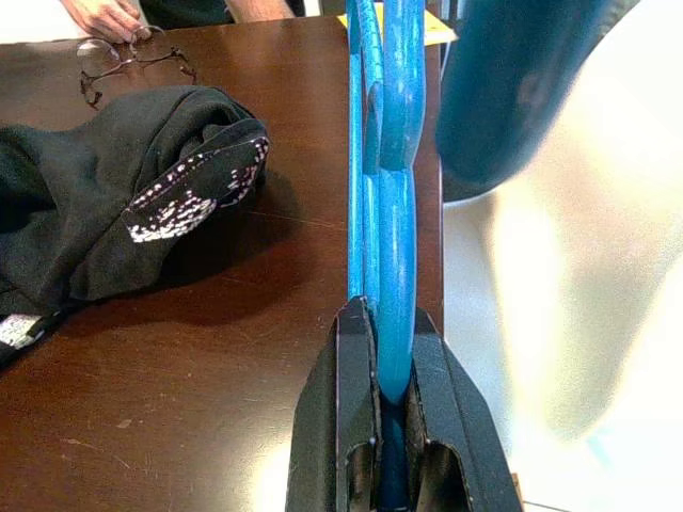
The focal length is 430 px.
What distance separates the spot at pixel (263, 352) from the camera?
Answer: 8.5 inches
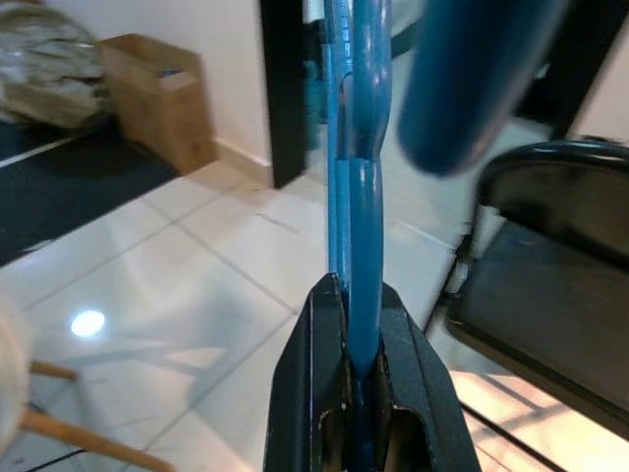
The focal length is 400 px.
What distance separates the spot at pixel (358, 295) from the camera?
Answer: 2.7 inches
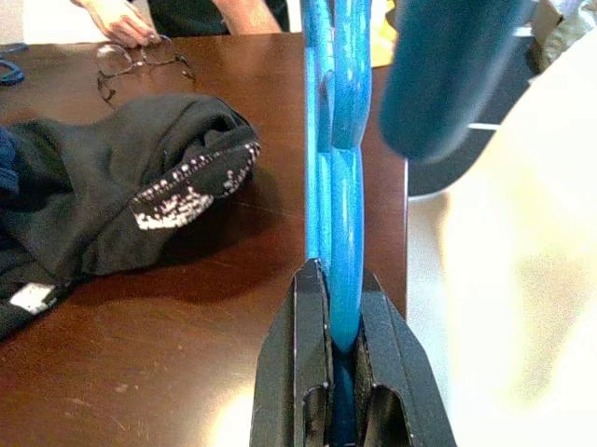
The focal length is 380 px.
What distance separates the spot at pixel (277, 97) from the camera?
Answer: 17.3 inches
